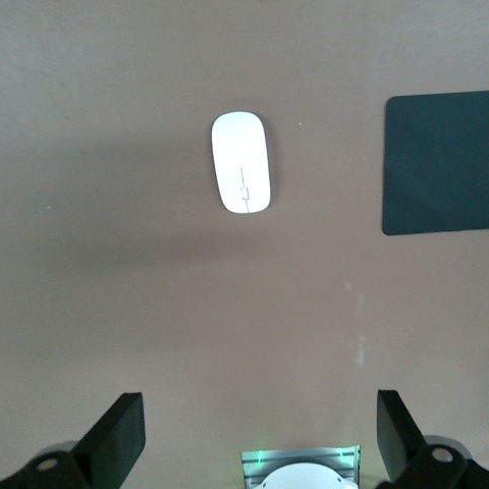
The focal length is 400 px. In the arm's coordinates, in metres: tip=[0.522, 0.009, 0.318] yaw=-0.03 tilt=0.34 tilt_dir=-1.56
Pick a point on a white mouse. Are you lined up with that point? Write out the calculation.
White mouse: at (239, 152)
Going straight down, the gripper lands at: (272, 187)
Offset right in the image ≈ -0.034 m
Offset up in the image ≈ 0.044 m
Image right, in the arm's axes = (cos(yaw), sin(yaw)) = (cos(-0.03), sin(-0.03)) = (1.000, -0.030)
Image up, in the arm's axes = (-sin(yaw), cos(yaw)) = (0.030, 1.000)
Move = offset right × image right + offset up × image up = -0.034 × (1.000, -0.030) + 0.044 × (0.030, 1.000) = (-0.033, 0.045) m
Target = tip + move = (0.522, 0.009) + (-0.033, 0.045) = (0.489, 0.054) m
Distance to move = √((-0.033)² + 0.045²) = 0.056 m
Lined up (within 0.02 m)? 0.056 ≥ 0.02, so no
